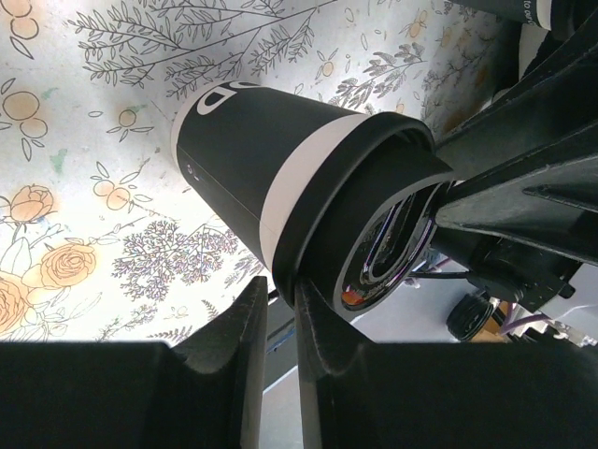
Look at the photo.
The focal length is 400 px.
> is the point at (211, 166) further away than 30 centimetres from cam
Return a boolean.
false
